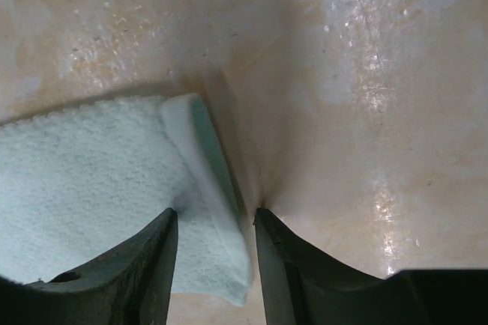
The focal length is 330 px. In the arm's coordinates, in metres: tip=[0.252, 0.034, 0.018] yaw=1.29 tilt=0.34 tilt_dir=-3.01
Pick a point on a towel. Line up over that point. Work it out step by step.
Towel: pixel (37, 191)
Going straight down, the gripper lands at: (218, 213)
Error right in the picture ≈ -0.088 m
Error up in the picture ≈ 0.004 m
Picture right, in the arm's axes = (cos(yaw), sin(yaw)) = (cos(1.29), sin(1.29)) = (0.277, 0.961)
Picture up, in the arm's axes = (-sin(yaw), cos(yaw)) = (-0.961, 0.277)
Move = error right × picture right + error up × picture up = -0.088 × (0.277, 0.961) + 0.004 × (-0.961, 0.277) = (-0.028, -0.083) m
Goal = tip + move = (0.252, 0.034) + (-0.028, -0.083) = (0.224, -0.049) m
Length of the move = √((-0.028)² + (-0.083)²) = 0.088 m
Lined up before moving (within 0.02 m)? 0.088 ≥ 0.02, so no
